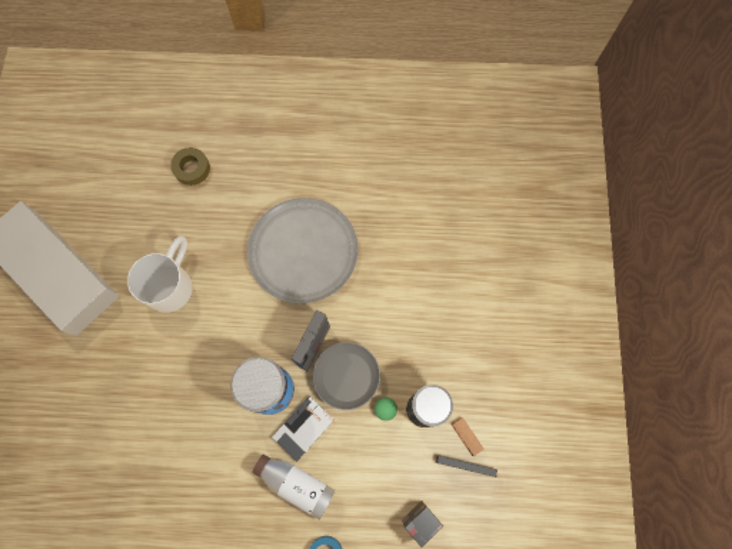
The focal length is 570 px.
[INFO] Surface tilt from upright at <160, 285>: 90 deg
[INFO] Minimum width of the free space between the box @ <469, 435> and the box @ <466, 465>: 0.010 metres
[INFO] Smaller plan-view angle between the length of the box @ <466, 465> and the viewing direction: 76 deg
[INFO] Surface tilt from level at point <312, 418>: 0 deg
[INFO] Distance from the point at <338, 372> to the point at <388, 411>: 0.099 metres
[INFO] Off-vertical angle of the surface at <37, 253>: 90 deg
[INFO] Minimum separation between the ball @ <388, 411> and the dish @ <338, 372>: 0.010 metres
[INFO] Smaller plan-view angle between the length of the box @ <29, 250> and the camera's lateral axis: 43 deg
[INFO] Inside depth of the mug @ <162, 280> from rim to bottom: 0.063 metres
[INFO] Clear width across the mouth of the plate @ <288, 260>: 0.177 metres
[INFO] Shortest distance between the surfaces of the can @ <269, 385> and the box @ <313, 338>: 0.018 metres
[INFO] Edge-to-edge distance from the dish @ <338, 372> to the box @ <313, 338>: 0.009 metres
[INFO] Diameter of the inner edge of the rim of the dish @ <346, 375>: 0.098 metres
